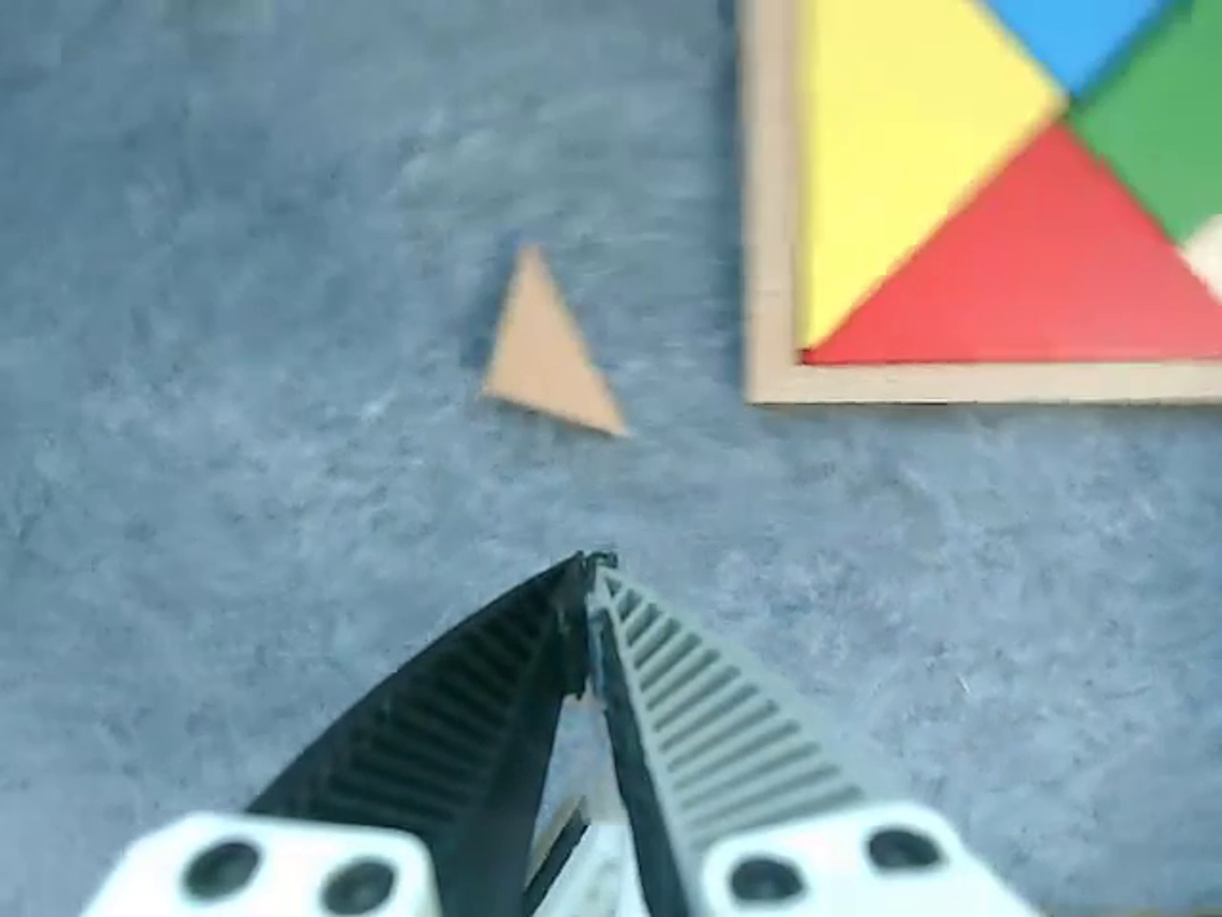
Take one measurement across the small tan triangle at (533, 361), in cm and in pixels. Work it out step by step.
Real size ≈ 2.6 cm
Edge pixels: (484, 386), (581, 337)
Apparent size = sqrt((581 - 484)^2 + (386 - 337)^2) = 109 px
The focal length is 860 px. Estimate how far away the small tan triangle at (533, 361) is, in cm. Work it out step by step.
Distance = focal length * real size / apparent size = 860 * 2.6 / 109 = 20.5 cm
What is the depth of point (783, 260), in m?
0.180
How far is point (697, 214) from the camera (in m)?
0.188
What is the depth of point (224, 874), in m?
0.074
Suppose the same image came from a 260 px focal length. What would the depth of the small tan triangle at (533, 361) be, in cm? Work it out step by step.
Distance = focal length * real size / apparent size = 260 * 2.6 / 109 = 6.2 cm
